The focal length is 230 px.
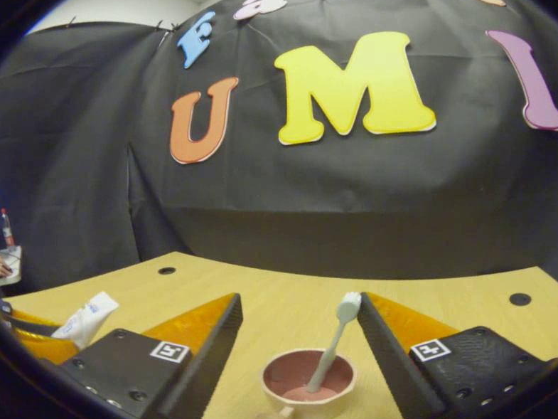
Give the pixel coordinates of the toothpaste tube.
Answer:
(85, 318)

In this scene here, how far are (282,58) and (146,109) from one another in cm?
69.8

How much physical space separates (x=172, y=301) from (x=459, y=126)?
68.9 centimetres

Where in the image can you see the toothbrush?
(336, 340)

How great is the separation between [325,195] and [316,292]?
226 mm

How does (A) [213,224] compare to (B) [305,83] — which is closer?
(B) [305,83]

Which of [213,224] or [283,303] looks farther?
[213,224]

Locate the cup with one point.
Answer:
(308, 385)

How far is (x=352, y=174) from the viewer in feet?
1.408

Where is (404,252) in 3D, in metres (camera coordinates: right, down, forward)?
(0.250, 0.102, 0.400)

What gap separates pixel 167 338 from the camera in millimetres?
79

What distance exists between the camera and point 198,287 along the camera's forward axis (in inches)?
18.82

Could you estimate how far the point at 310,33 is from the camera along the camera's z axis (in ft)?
1.466

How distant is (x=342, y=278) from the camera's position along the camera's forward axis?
18.97 inches

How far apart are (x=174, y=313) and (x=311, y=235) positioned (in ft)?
1.124

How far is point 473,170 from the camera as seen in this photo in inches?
11.52

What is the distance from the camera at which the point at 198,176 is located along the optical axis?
66.5cm

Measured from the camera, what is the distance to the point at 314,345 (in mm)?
261

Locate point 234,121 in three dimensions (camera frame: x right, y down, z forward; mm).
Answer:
(-132, -282, 596)

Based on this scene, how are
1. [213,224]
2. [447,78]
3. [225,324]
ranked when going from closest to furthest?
[225,324], [447,78], [213,224]
